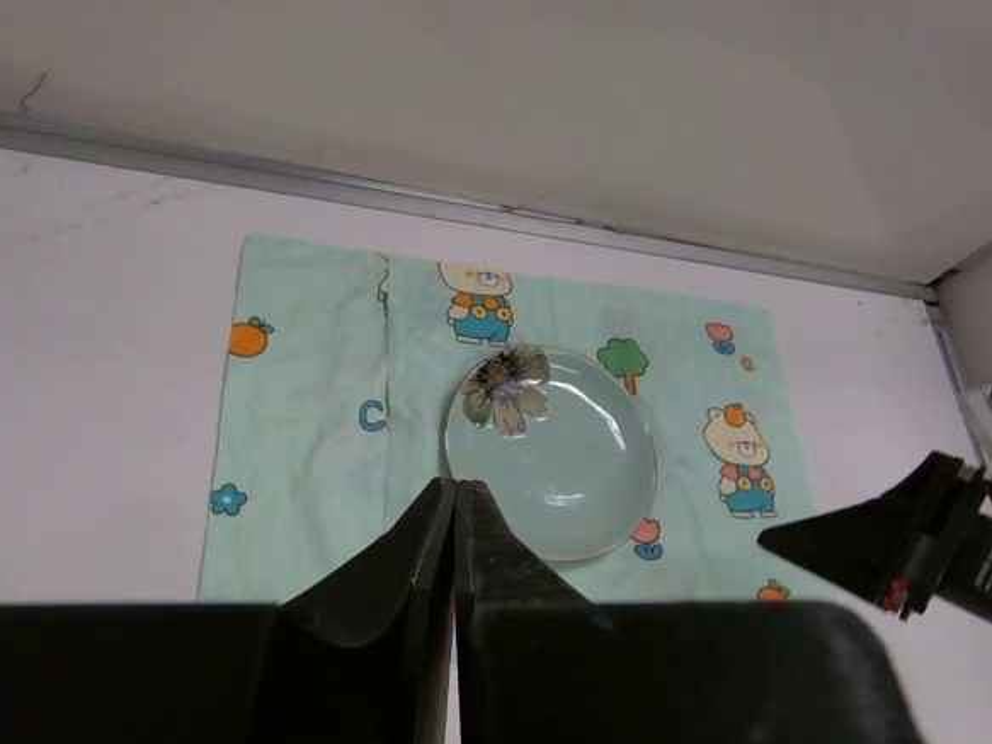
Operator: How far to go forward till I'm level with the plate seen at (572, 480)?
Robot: ~24.6 cm
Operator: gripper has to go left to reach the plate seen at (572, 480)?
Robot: no
